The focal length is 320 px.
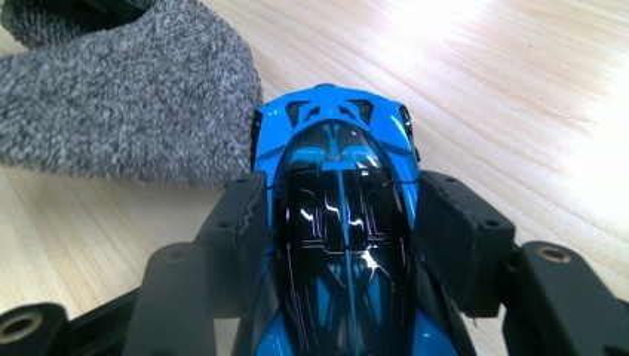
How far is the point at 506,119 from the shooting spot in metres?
0.164

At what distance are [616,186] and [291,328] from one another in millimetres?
155

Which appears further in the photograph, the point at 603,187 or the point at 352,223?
the point at 603,187

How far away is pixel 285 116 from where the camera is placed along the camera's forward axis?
0.451 feet

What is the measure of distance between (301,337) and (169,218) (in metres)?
0.081

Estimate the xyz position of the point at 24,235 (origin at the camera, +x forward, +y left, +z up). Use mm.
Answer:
(134, 121, -24)

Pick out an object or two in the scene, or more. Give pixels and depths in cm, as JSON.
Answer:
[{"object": "car", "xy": [337, 149], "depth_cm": 12.5}, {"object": "cloth", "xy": [126, 95], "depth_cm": 12.3}]

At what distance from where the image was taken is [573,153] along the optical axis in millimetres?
152

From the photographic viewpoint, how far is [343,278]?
9.0cm

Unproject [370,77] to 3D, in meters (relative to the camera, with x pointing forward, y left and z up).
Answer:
(0.183, -0.032, 0.057)

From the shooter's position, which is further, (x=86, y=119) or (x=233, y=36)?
(x=233, y=36)

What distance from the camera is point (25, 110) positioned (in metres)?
0.108

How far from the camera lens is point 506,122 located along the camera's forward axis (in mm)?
163

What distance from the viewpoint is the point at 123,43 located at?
13.3 centimetres

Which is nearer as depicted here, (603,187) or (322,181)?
(322,181)

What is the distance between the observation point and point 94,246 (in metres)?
0.130

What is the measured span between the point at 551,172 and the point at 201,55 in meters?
0.167
